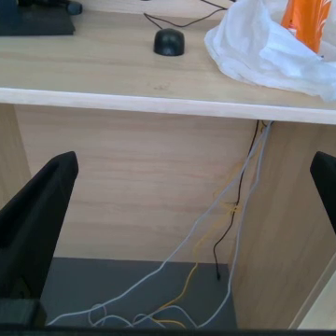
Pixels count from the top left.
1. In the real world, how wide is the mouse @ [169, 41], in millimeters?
49 millimeters
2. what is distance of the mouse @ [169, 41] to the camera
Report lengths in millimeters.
487 millimeters
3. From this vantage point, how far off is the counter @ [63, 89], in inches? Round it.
15 inches
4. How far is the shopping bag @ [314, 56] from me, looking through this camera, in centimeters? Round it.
32 centimeters
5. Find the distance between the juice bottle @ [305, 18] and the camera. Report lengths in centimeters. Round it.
44 centimeters
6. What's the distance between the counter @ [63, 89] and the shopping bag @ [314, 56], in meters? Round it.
0.29 meters
